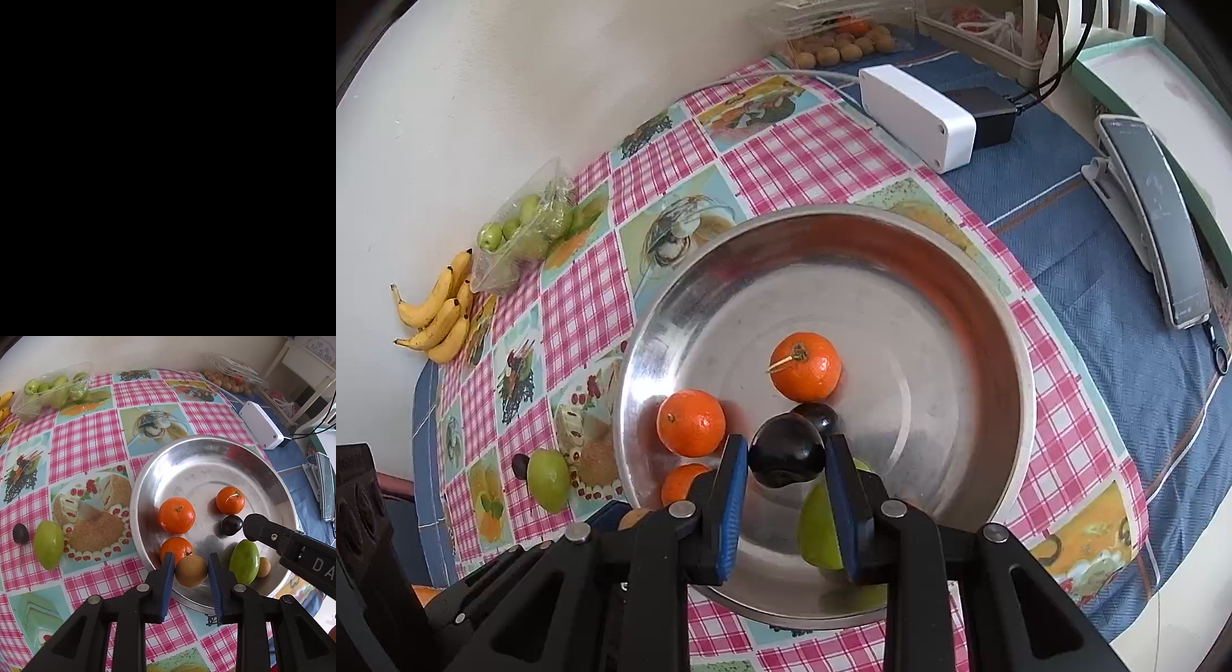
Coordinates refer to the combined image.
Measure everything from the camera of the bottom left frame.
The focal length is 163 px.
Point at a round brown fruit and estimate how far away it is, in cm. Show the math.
Location: (191, 571)
Endpoints: (179, 583), (203, 558)
Span in pixels = sqrt((203 - 179)^2 + (583 - 558)^2) = 35 px
True span: about 2.5 cm
Distance = focal length * true span / span in pixels = 163 * 2.5 / 35 = 11.6 cm
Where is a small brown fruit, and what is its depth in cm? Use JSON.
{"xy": [263, 567], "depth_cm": 18.1}
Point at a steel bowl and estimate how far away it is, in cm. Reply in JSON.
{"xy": [200, 468], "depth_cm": 22.4}
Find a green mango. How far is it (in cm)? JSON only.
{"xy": [245, 560], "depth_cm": 16.9}
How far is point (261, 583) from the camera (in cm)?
18.3
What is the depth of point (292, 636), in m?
0.040
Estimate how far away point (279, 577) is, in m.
0.176
